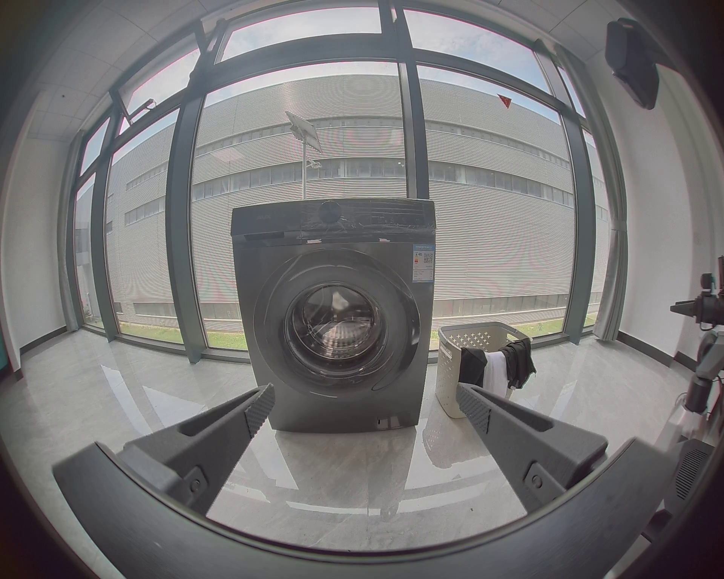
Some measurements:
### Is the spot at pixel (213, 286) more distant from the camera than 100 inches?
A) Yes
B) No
B

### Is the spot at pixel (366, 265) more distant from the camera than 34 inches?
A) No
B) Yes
A

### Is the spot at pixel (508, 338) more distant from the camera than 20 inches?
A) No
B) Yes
B

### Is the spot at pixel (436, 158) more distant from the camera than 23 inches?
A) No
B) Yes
B

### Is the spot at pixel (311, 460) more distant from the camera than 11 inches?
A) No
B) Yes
B

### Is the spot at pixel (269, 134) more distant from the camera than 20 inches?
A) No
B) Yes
B

